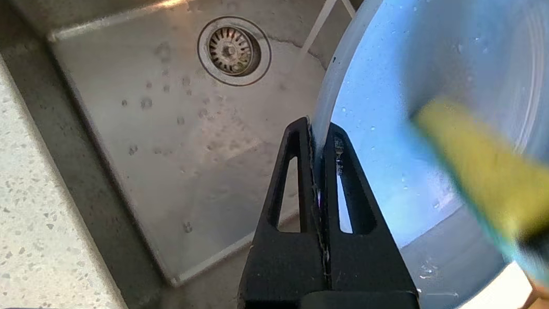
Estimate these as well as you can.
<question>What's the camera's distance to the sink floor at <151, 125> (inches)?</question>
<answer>roughly 18.2 in</answer>
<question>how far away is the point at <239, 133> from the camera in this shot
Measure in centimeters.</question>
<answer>roughly 50.6 cm</answer>
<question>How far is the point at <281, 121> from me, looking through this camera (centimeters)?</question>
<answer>roughly 53.2 cm</answer>
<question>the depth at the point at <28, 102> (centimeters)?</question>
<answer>roughly 25.4 cm</answer>
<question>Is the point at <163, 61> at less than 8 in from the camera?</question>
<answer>no</answer>
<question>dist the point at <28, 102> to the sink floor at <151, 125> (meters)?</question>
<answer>roughly 0.208 m</answer>
